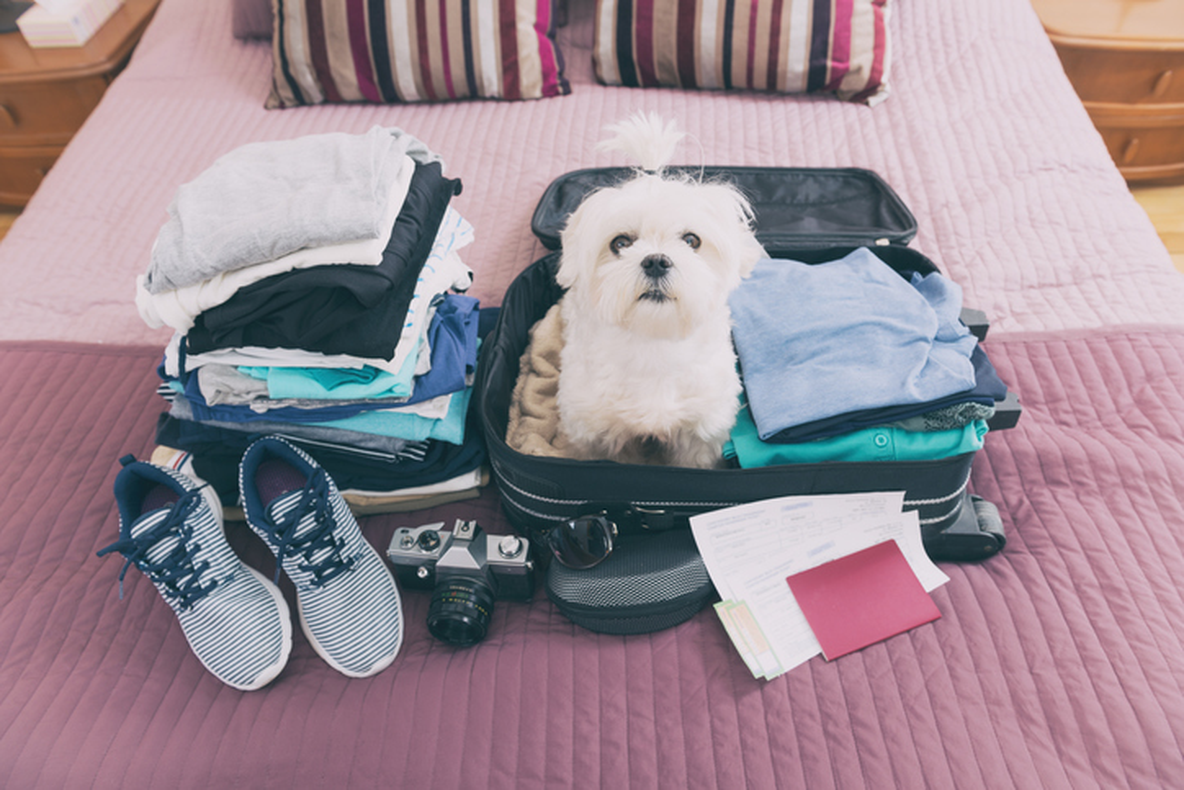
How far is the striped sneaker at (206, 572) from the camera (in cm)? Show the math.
Edge pixels: (120, 458), (269, 682)
Physical size parallel to the image plane ≈ 26.4 cm
Size in pixels = √((269 − 120)² + (682 − 458)²) = 269 px
Focal length ≈ 890 px
Depth = focal length × physical size ÷ size in pixels = 890 × 26.4 ÷ 269 = 87.3 cm
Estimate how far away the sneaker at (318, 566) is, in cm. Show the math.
Edge pixels: (264, 437), (384, 669)
Physical size parallel to the image plane ≈ 26.0 cm
Size in pixels = √((384 − 264)² + (669 − 437)²) = 261 px
Depth = focal length × physical size ÷ size in pixels = 890 × 26.0 ÷ 261 = 88.7 cm
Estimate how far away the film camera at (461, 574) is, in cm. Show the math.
Edge pixels: (388, 558), (533, 559)
Physical size parallel to the image plane ≈ 14.1 cm
Size in pixels = √((533 − 388)² + (559 − 558)²) = 145 px
Depth = focal length × physical size ÷ size in pixels = 890 × 14.1 ÷ 145 = 86.5 cm
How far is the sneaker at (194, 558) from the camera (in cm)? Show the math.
Edge pixels: (120, 458), (269, 682)
Physical size parallel to the image plane ≈ 26.4 cm
Size in pixels = √((269 − 120)² + (682 − 458)²) = 269 px
Depth = focal length × physical size ÷ size in pixels = 890 × 26.4 ÷ 269 = 87.3 cm
